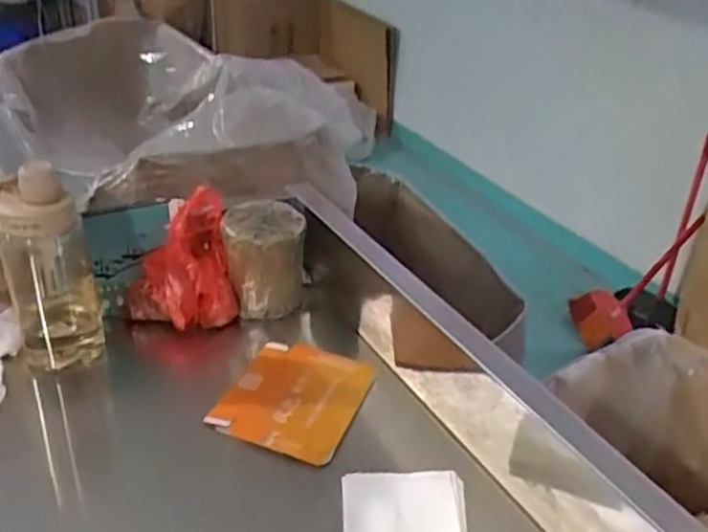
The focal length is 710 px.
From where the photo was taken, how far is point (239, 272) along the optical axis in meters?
0.787

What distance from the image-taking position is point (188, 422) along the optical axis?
70.3 cm

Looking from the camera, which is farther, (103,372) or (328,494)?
(103,372)

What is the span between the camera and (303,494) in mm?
622

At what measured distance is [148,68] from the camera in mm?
1247

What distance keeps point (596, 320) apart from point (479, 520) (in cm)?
169.9

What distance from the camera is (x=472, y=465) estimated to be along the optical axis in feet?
2.069

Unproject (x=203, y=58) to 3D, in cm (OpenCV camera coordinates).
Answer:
(-24.9, -34.2, 116.6)

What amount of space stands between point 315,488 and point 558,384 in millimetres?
424

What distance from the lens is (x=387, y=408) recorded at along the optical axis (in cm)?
69.8

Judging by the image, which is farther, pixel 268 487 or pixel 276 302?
pixel 276 302

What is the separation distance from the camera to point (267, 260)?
765mm

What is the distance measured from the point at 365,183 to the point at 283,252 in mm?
867

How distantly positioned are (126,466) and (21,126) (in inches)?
24.07

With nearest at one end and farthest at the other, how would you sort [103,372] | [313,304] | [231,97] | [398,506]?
[398,506] < [103,372] < [313,304] < [231,97]

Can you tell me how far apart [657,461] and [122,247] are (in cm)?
81.8

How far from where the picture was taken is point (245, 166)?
89.3 cm

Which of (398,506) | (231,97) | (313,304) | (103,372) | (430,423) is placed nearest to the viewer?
(398,506)

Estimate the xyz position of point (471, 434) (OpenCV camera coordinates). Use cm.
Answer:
(10.9, 15.7, 65.5)

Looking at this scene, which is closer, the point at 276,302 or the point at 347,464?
the point at 347,464

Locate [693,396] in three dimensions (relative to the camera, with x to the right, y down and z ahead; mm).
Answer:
(471, 182, 981)

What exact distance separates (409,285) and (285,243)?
0.515ft

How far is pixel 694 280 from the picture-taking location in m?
1.830
